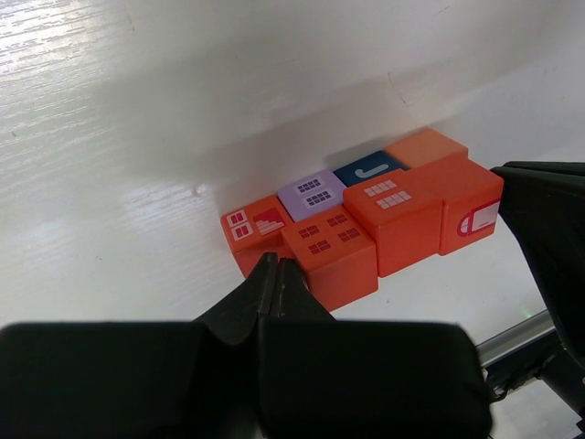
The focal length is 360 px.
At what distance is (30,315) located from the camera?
16.8cm

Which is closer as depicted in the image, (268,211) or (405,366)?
(405,366)

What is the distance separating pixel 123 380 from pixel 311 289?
109mm

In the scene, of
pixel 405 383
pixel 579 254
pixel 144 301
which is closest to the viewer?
pixel 405 383

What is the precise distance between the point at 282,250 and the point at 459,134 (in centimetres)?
12.4

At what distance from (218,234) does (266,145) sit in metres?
0.051

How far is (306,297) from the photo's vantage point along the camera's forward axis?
0.098 metres

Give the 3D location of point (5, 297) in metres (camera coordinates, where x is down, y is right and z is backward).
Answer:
(0.033, -0.128, -0.159)

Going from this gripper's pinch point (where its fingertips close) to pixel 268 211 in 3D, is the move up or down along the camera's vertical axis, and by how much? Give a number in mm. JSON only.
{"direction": "up", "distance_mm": 22}

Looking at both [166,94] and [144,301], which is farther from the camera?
[144,301]

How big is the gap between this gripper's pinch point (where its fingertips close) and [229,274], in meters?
0.057

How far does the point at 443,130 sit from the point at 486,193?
6.6 centimetres

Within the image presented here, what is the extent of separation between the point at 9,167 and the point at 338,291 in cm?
13.3

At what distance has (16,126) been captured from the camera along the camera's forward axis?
0.126 m

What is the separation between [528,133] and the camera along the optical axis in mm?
221

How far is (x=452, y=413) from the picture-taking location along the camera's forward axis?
29 millimetres

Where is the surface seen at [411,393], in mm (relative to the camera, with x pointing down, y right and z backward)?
(14, 10, -30)

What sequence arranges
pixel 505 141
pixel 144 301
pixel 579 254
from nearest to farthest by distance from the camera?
pixel 579 254 < pixel 144 301 < pixel 505 141

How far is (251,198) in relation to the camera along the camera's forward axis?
176 millimetres

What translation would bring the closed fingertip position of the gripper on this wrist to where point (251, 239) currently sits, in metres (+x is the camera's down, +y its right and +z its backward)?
(-0.010, -0.012, -0.007)

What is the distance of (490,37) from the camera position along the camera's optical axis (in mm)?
174

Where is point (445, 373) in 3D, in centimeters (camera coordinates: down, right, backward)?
(1.3, 1.3, -3.1)

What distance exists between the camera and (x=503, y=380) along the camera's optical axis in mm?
413

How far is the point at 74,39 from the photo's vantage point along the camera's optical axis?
11.8 cm

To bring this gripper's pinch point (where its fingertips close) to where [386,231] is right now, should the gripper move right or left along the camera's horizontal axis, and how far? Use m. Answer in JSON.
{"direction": "right", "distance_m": 0.041}

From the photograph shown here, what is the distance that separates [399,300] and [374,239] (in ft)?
0.493

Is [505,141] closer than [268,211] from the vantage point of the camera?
No
